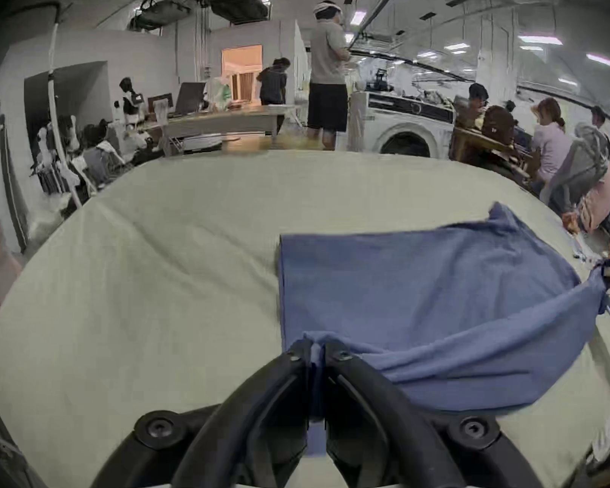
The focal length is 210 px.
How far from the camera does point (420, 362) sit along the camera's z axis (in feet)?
0.514

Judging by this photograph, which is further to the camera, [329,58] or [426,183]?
[329,58]

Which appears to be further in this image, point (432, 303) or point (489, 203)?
point (489, 203)

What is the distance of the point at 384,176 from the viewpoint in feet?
2.018

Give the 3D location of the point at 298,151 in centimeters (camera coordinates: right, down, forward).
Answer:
(-2.9, -39.0, 85.6)

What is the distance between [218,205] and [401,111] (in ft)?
3.716

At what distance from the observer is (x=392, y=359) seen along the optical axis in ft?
0.525

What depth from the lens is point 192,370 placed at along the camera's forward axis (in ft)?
0.561

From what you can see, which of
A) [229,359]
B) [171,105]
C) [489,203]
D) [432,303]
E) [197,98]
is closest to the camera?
[229,359]

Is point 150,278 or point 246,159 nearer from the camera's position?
point 150,278

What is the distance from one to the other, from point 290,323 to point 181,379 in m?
0.129

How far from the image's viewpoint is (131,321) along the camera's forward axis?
0.203 meters

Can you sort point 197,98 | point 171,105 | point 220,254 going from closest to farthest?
point 220,254, point 197,98, point 171,105

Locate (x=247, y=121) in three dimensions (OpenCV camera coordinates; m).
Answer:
(-0.269, -0.562, 0.866)

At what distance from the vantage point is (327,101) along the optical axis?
157.7 centimetres

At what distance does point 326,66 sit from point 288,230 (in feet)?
5.823

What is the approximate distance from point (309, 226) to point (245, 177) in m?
0.318

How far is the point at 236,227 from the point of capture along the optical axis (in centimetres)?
36.4

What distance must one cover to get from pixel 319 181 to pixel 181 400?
542mm

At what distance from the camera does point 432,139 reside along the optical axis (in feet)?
3.517

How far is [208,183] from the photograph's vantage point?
1.795 ft

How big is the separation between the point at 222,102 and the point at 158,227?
810 mm

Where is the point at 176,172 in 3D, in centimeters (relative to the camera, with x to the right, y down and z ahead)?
(-45.7, -25.2, 65.4)
